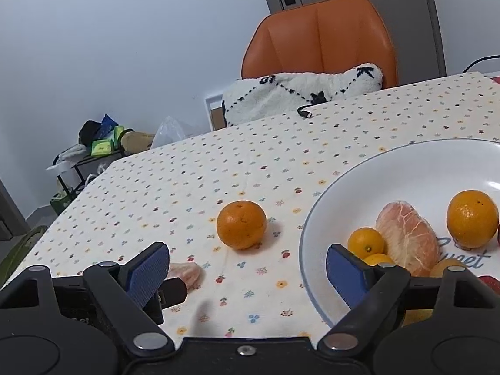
the loose orange at (241, 224) distance to camera - 10 in
range the loose orange at (241, 224) to the plate at (433, 161) - 7 in
